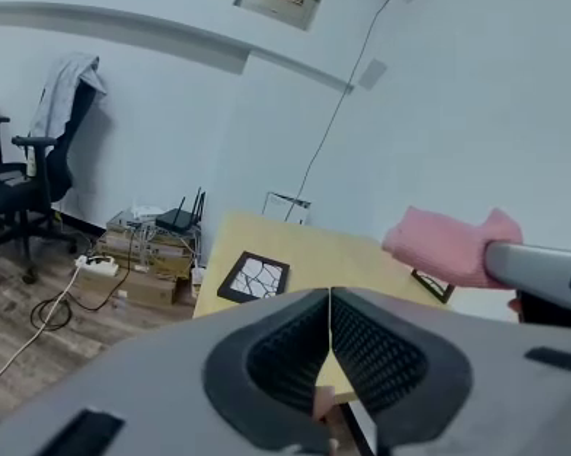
**Question:** Is it the spot at x=446, y=178 or the spot at x=399, y=236 that's closer to the camera?
**Answer:** spot at x=399, y=236

**Question:** Give me the range from the camera to the spot at x=375, y=77. Give it in cm. Just the number.
**Answer:** 98.1

**Question:** For this image, determine the depth of the spot at x=172, y=195. Give it in cm. Just the number.
**Answer:** 133.7

